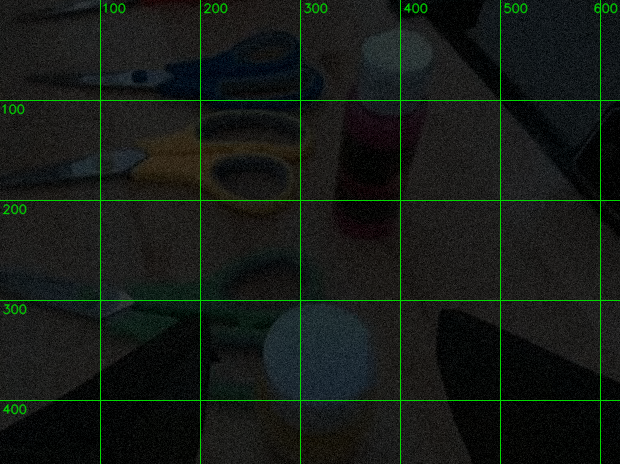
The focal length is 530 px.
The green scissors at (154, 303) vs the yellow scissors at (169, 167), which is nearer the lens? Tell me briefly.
Closer: the green scissors
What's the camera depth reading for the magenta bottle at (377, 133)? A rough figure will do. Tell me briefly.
8in from the camera.
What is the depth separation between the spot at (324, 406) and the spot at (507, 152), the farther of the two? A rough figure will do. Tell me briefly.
Around 7in deeper.
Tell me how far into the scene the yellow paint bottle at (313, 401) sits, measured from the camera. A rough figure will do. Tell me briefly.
The depth is 5in.
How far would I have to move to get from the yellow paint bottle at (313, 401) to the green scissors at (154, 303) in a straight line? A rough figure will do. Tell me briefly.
5in or so.
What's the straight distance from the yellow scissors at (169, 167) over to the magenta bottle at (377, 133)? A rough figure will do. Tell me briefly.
My estimate is 5in.
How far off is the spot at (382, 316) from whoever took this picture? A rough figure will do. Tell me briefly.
9in.
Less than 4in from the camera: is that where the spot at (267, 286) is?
No
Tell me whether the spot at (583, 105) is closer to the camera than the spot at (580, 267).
No
